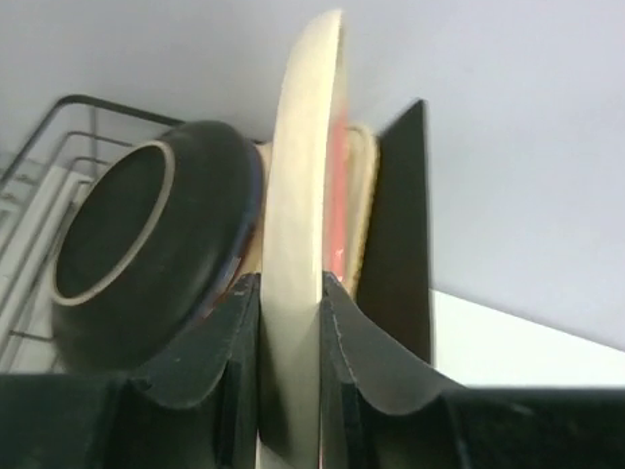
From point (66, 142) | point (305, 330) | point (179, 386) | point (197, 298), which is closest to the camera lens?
point (179, 386)

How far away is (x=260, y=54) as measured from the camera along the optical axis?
42.7cm

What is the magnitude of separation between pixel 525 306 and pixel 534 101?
273 mm

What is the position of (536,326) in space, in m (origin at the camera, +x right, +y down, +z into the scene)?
(0.256, 0.105, 0.617)

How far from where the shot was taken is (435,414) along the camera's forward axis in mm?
38

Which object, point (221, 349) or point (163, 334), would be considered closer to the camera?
point (221, 349)

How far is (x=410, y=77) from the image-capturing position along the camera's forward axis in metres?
0.42

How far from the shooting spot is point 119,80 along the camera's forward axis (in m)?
0.47

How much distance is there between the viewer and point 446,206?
1.705 ft

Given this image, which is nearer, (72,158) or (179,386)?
(179,386)

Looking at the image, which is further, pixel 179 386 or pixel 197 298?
pixel 197 298

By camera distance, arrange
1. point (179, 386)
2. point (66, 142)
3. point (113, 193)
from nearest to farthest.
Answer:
point (179, 386) < point (113, 193) < point (66, 142)

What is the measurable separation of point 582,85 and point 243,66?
0.27 metres

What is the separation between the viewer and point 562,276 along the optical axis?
0.57m

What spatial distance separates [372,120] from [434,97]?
0.06 metres

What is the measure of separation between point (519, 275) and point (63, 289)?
0.45m

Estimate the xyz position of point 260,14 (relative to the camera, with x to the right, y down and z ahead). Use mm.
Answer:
(-40, -171, 401)

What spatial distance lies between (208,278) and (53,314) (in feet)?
0.43

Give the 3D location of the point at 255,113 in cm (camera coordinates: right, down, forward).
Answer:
(-5.2, -11.0, 47.4)

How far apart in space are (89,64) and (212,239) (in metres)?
0.25

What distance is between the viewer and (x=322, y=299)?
0.388ft

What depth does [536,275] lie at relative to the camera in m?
0.57

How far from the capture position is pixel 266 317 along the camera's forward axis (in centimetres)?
11.5
